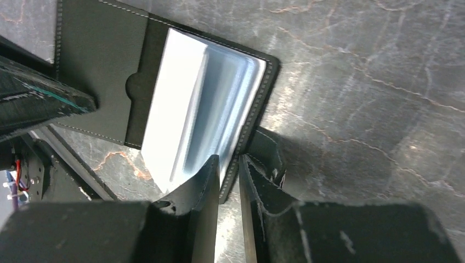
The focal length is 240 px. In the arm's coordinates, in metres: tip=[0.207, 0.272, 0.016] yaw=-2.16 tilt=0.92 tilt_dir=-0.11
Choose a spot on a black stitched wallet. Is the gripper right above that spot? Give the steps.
Black stitched wallet: pixel (180, 84)
Spot straight below the gripper: (232, 158)
Offset right in the image ~ -0.029 m
Offset up in the image ~ 0.048 m
Image right, in the arm's axes = (cos(yaw), sin(yaw)) = (cos(-2.16), sin(-2.16)) = (-0.556, -0.831)
Image up, in the arm's axes = (-sin(yaw), cos(yaw)) = (0.831, -0.556)
Move = offset right * image right + offset up * image up = -0.029 * (-0.556, -0.831) + 0.048 * (0.831, -0.556) = (0.056, -0.003) m
Target = tip + move = (0.207, 0.272) + (0.056, -0.003) = (0.263, 0.269) m
Length of the move = sqrt(0.056**2 + (-0.003)**2) = 0.056 m
Lined up (within 0.02 m)? 0.056 >= 0.02, so no
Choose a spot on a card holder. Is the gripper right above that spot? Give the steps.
Card holder: pixel (112, 35)
Spot straight below the gripper: (232, 158)
Offset right in the image ~ -0.079 m
Offset up in the image ~ 0.083 m
Image right, in the arm's axes = (cos(yaw), sin(yaw)) = (cos(-2.16), sin(-2.16)) = (-0.556, -0.831)
Image up, in the arm's axes = (-sin(yaw), cos(yaw)) = (0.831, -0.556)
Move = offset right * image right + offset up * image up = -0.079 * (-0.556, -0.831) + 0.083 * (0.831, -0.556) = (0.113, 0.020) m
Target = tip + move = (0.207, 0.272) + (0.113, 0.020) = (0.320, 0.292) m
Length of the move = sqrt(0.113**2 + 0.020**2) = 0.115 m
Lined up (within 0.02 m)? 0.115 >= 0.02, so no
